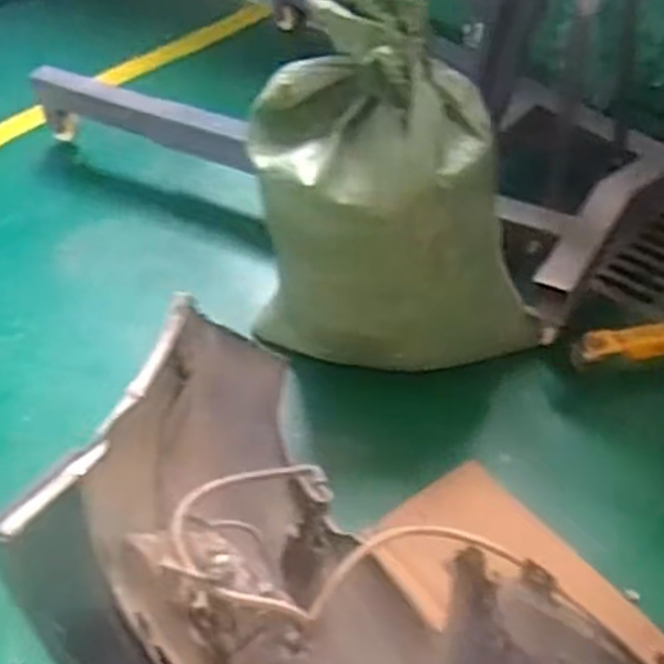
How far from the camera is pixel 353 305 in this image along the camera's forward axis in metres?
1.736

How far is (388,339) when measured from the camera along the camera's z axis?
1758 mm

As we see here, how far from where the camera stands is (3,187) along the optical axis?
7.985 ft

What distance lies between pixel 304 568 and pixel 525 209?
1.062 meters

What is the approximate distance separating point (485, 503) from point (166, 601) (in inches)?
24.65

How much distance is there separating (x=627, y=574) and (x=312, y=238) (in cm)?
94.6

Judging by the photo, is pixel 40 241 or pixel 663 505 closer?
pixel 663 505

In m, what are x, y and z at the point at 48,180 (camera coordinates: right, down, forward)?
(-0.783, -0.419, 2.465)

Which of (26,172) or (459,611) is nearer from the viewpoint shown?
(459,611)

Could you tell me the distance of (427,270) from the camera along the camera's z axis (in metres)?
1.631

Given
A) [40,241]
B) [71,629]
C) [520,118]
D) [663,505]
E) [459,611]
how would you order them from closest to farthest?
[71,629] < [459,611] < [663,505] < [520,118] < [40,241]

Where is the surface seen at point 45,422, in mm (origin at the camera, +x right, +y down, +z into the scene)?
(-642, 203, 1974)

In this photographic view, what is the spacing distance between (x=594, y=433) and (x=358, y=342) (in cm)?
53.2

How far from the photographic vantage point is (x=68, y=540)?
3.695 feet

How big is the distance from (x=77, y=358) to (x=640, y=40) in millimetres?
1536

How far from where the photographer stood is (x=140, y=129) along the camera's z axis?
7.763 feet

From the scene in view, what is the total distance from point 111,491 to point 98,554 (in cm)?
8.6

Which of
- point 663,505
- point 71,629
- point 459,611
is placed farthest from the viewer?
point 663,505

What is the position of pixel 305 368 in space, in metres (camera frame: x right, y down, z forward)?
(-0.057, 0.081, 1.918)

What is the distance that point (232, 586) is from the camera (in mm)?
1208

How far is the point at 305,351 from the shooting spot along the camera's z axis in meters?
1.863

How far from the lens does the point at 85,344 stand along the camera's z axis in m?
2.088

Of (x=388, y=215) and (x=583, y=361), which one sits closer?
(x=388, y=215)
